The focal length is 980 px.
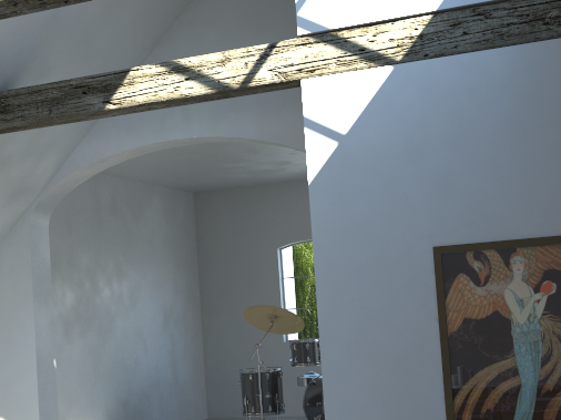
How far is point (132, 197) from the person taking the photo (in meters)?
11.3

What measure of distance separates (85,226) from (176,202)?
2226 mm

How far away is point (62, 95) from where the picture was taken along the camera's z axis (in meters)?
6.14

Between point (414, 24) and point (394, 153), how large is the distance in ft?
2.30

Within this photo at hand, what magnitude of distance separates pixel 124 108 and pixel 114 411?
5.34m

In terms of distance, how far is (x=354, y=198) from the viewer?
17.7 ft

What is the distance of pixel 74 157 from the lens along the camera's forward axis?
7.54 metres

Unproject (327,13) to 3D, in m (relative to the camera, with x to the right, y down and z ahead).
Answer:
(0.26, -1.09, 5.53)

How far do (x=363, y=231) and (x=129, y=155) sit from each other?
9.10ft

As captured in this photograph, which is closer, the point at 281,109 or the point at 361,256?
the point at 361,256

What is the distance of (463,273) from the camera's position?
5.15m

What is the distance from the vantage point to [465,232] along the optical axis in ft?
17.0

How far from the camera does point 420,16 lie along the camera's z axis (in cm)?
540

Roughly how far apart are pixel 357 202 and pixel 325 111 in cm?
54

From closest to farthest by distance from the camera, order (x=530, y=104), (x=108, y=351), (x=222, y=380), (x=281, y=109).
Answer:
1. (x=530, y=104)
2. (x=281, y=109)
3. (x=108, y=351)
4. (x=222, y=380)

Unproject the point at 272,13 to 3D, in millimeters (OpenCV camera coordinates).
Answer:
(-61, -1391, 7044)

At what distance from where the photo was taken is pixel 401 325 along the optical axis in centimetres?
525

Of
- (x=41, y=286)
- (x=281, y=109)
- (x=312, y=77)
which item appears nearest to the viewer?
(x=312, y=77)

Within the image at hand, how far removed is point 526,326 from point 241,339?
305 inches

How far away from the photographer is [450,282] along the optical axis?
5172 millimetres

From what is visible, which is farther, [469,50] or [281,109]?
[281,109]

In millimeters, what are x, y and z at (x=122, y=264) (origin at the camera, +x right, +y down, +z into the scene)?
(-1771, 609, 10958)

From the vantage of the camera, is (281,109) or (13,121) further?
(281,109)
